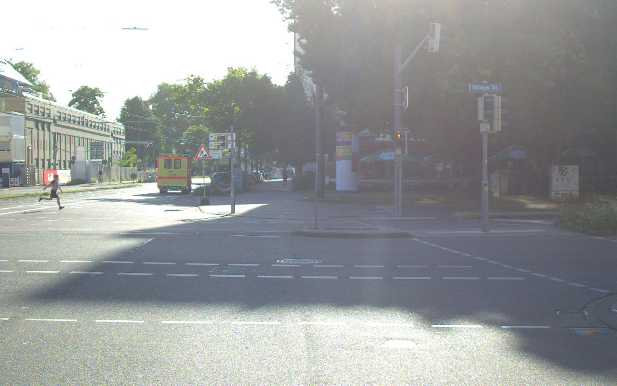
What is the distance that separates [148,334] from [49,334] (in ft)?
3.17

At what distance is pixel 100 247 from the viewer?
21328 millimetres

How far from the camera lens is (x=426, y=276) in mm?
16725

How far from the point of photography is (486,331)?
11.3 metres

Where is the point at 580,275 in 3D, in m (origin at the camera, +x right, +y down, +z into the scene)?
(4.24, 1.32, 17.02)

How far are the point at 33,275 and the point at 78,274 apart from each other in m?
0.66

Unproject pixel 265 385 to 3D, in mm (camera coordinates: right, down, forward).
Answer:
(-302, 1453, 8222)

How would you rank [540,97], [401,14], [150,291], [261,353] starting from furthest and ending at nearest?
1. [401,14]
2. [540,97]
3. [150,291]
4. [261,353]

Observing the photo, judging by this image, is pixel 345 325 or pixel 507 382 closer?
pixel 507 382

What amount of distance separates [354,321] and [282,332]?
115cm

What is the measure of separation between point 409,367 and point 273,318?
307 cm

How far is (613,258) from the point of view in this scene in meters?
19.6

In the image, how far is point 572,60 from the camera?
135 ft

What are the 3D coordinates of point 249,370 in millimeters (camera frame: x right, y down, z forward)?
(-456, 1438, 8808)

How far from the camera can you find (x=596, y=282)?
1607 cm

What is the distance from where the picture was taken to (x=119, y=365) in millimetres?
8949

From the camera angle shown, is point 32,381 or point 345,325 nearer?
point 32,381

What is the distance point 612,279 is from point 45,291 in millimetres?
8230

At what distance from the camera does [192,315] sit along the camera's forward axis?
39.6 feet

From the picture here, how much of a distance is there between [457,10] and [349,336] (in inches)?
1423

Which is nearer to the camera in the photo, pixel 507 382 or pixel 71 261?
pixel 507 382

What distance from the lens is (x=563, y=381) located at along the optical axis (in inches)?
342

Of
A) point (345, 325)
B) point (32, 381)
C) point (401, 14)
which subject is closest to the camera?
point (32, 381)
